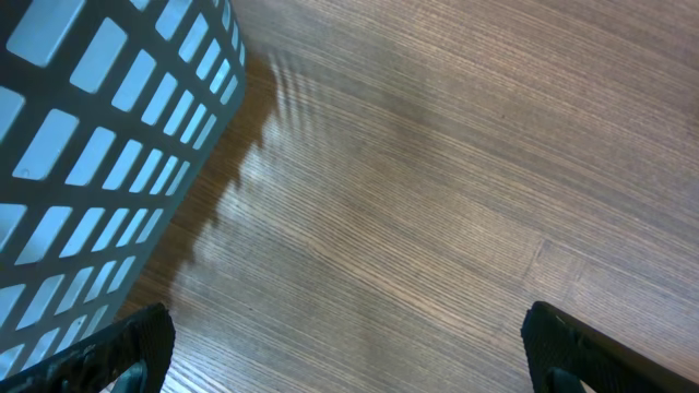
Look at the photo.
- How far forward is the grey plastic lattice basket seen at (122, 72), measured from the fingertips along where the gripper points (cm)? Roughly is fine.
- 8 centimeters
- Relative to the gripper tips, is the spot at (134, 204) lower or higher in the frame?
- higher
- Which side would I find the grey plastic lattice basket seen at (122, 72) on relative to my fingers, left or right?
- left
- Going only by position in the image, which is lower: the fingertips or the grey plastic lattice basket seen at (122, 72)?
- the fingertips
